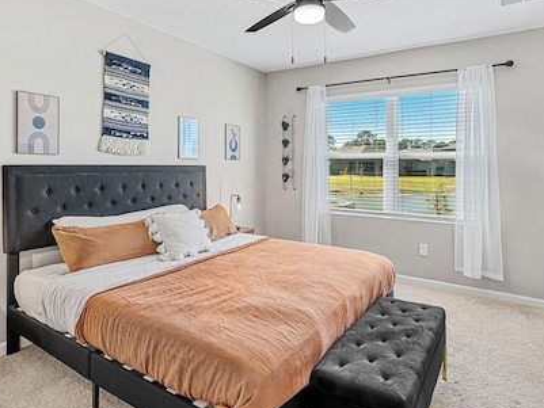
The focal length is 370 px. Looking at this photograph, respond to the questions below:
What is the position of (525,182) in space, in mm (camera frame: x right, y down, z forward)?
(2506, -231, 3739)

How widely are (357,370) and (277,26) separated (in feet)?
10.0

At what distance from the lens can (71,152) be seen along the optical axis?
300cm

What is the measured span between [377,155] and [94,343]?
370cm

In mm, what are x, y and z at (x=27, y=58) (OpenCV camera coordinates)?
(-1846, -1100, 2651)

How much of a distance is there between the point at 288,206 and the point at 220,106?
5.55 ft

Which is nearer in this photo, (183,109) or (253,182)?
(183,109)

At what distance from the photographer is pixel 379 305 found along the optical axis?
2481 millimetres

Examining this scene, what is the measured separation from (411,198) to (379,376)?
3.11 meters

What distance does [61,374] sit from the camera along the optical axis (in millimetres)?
2462

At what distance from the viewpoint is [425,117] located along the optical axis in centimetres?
427

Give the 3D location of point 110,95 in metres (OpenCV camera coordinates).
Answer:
(-1.46, -0.99, 3.23)

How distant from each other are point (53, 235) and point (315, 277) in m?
1.95

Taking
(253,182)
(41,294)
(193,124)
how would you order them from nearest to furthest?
(41,294) → (193,124) → (253,182)

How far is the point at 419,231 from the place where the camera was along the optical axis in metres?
4.37

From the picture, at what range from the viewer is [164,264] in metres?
2.76

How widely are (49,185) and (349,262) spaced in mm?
2366

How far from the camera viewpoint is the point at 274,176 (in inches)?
209

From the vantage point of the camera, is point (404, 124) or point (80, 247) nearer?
point (80, 247)

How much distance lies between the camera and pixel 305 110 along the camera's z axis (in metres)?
4.95

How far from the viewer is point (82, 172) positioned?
2997mm

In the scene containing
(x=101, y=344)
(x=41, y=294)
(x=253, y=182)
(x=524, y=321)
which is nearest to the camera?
(x=101, y=344)

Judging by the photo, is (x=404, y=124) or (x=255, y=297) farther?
(x=404, y=124)
